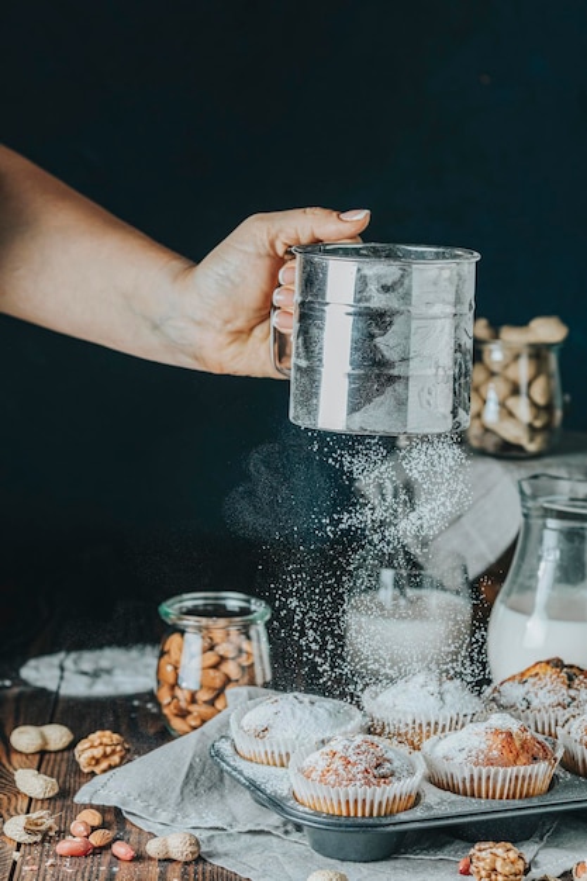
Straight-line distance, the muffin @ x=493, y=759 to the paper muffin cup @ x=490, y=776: 1 centimeter.
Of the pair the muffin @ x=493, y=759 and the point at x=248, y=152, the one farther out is the point at x=248, y=152.
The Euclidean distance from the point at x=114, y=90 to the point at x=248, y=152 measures 10 centimeters.
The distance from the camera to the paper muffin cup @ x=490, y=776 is 119 centimeters.
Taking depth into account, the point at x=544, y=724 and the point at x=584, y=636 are 10 centimeters apart.
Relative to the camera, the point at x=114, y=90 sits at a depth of 154 centimeters.
